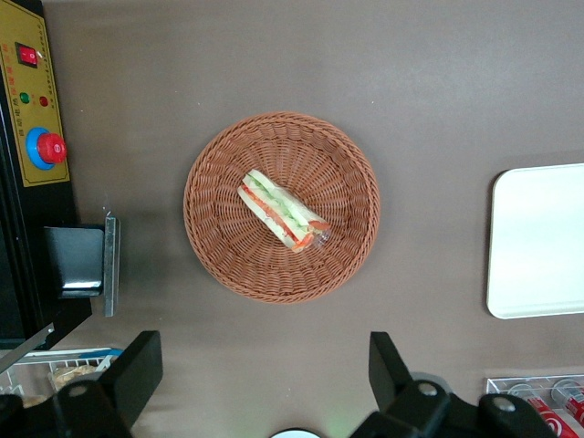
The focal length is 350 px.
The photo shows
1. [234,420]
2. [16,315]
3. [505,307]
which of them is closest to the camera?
[16,315]

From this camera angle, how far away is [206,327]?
2.101 feet

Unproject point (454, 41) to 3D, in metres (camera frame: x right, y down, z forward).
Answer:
(0.237, -0.270, 0.520)

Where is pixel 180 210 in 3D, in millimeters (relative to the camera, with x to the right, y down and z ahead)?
(-189, -22, 586)

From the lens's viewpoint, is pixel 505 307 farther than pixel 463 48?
Yes

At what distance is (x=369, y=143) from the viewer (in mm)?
558

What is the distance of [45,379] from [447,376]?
76.1 centimetres

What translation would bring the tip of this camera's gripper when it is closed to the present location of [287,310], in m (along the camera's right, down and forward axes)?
(0.000, 0.103, 0.468)

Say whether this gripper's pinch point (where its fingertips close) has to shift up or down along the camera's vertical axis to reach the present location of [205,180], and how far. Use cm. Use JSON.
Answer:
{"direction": "up", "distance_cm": 11.8}

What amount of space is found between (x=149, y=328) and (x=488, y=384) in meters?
0.642

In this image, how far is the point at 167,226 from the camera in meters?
0.593

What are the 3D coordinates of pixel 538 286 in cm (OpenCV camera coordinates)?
(42.7, 10.9, 61.4)

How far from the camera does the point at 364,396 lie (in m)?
0.675

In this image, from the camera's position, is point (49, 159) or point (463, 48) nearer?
point (49, 159)

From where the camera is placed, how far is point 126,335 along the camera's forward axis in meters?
0.645

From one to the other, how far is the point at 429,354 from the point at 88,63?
2.459 feet

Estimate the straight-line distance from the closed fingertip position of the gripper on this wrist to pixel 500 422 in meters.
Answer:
0.098

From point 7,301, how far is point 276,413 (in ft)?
1.608

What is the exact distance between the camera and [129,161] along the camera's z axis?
0.566 metres

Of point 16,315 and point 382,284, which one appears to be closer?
point 16,315

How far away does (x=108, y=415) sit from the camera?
3.47 inches

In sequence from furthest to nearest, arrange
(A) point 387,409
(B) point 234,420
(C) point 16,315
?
(B) point 234,420
(C) point 16,315
(A) point 387,409

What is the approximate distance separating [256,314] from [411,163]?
369mm

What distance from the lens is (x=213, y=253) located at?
55.9 centimetres

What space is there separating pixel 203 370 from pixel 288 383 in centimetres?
16.4

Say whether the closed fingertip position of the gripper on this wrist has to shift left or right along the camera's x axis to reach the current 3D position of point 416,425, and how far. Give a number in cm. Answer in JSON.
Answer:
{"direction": "right", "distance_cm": 4.2}

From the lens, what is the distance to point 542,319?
0.632 m
